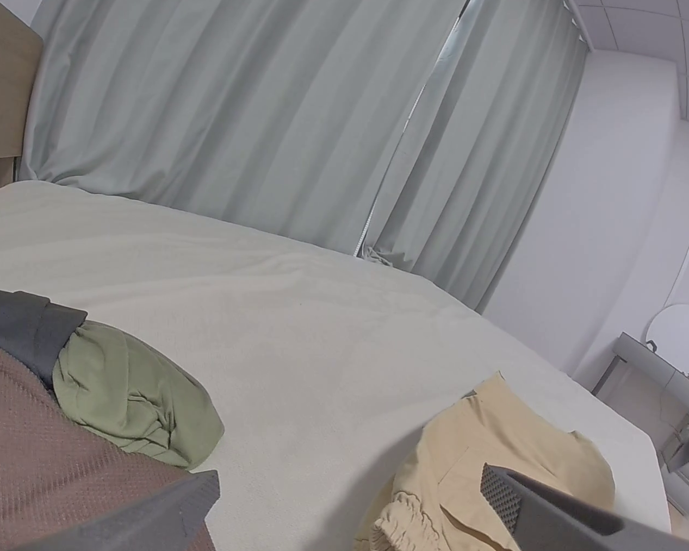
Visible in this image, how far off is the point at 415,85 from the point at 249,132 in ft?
2.59

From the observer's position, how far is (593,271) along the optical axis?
1597 millimetres

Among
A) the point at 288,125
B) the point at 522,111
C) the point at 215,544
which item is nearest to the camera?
the point at 215,544

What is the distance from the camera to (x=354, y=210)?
4.407 feet

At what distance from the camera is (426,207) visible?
1521mm

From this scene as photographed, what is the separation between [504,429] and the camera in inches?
12.41

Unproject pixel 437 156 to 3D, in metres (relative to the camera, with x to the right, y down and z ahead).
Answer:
(0.466, -0.620, 1.385)

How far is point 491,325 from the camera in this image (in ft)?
3.90

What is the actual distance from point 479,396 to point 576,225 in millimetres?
2087

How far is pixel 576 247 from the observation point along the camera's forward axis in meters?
1.70

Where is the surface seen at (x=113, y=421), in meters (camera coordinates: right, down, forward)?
(-0.141, 0.081, 0.124)

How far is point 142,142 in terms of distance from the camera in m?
0.81

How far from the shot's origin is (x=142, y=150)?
814mm

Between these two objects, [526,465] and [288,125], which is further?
[288,125]

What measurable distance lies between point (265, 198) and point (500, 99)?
4.780 ft

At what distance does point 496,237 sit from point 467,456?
6.636ft

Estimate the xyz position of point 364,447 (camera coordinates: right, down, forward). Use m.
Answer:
(0.019, 0.155, 0.225)

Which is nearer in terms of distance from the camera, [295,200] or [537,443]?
[537,443]

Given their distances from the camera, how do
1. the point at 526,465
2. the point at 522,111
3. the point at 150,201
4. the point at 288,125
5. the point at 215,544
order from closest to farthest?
the point at 215,544, the point at 526,465, the point at 150,201, the point at 288,125, the point at 522,111

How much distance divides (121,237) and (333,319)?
0.44m

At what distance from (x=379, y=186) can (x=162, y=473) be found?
4.558ft

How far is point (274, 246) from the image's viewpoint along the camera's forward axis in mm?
906

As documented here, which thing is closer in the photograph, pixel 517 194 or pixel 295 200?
pixel 295 200
